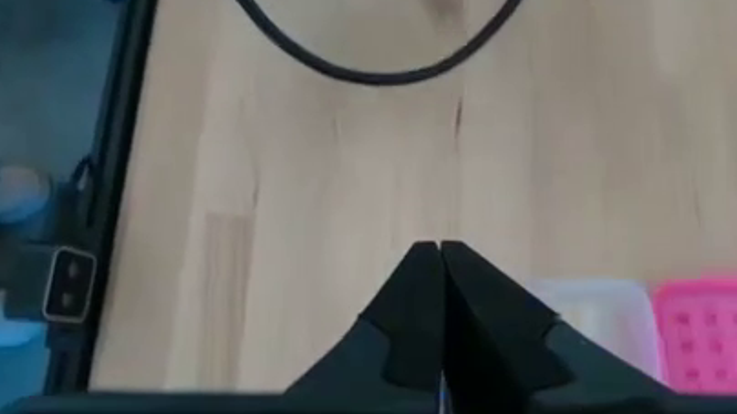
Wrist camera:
Check whether the spot at x=699, y=205 lies at a greater depth than the spot at x=6, y=130. (yes/no) No.
Is the spot at x=334, y=227 further away from the camera than the spot at x=70, y=139? (yes/no) No.
quick q: the spot at x=170, y=309 under 90cm from the cam? (yes/no) Yes.
What depth does the camera see the spot at x=573, y=212 at (centimetres)? Number only. 40.1
How far is the spot at x=265, y=55 from me, looking through this camera (centimetres)? Number only. 43.8
Quick check: how far is the spot at x=699, y=205 from the spot at x=70, y=139 (centimetres)? Number only. 123.6
